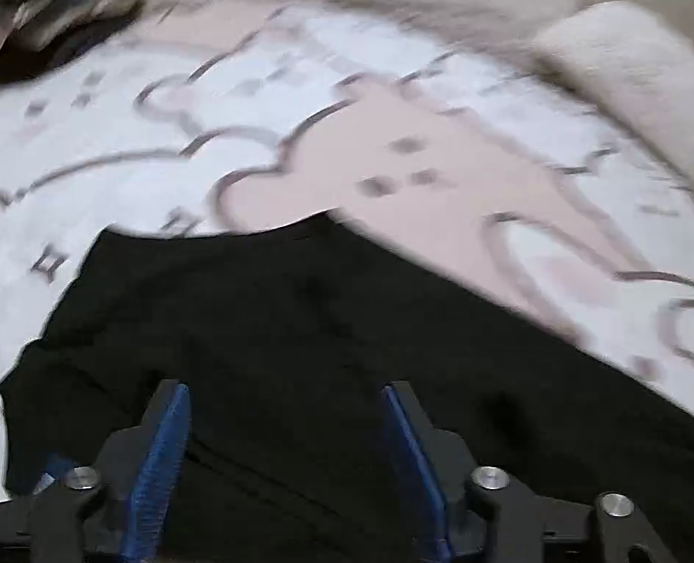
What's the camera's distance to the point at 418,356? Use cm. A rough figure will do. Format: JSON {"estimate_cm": 27}
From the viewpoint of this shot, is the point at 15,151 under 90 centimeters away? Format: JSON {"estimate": true}
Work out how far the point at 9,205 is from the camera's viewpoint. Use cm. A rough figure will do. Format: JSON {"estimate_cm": 30}
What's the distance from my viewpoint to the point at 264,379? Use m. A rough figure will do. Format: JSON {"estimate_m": 0.24}
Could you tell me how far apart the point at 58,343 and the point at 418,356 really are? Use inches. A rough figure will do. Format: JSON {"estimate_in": 9}
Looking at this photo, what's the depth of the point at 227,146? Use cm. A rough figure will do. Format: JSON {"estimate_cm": 40}
